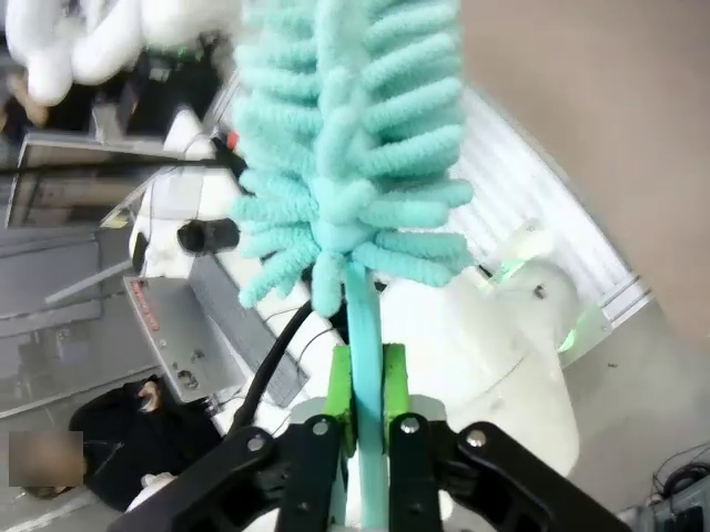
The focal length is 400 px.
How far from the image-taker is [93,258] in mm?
3055

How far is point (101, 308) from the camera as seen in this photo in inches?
113.65

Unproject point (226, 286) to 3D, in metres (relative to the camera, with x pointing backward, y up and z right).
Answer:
(-0.933, -0.031, -0.307)

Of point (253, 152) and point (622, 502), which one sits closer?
point (253, 152)

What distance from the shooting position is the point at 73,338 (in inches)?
102.12

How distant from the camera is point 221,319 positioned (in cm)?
96.9

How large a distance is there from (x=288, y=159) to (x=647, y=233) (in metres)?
0.488

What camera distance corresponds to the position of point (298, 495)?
77mm

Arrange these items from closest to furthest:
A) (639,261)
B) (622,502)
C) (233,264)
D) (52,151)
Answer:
(639,261)
(52,151)
(233,264)
(622,502)

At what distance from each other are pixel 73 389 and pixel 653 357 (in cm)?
343.5

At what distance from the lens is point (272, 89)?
101mm

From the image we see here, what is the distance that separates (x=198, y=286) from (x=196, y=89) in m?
1.573

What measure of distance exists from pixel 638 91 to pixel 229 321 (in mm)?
946

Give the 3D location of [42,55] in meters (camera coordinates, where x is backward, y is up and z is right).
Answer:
(-0.555, 0.452, -0.646)

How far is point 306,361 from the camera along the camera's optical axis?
2.729ft

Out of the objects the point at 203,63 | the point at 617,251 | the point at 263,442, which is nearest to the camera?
the point at 263,442

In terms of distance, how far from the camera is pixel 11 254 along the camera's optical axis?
248.1cm

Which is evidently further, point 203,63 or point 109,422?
point 203,63

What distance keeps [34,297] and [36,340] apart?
0.383m

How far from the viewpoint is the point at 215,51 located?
209.8 cm

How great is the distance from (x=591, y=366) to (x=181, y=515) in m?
1.467

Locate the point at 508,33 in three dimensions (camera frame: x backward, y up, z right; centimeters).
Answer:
(-45.8, 33.3, 21.4)

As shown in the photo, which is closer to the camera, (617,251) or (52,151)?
(617,251)
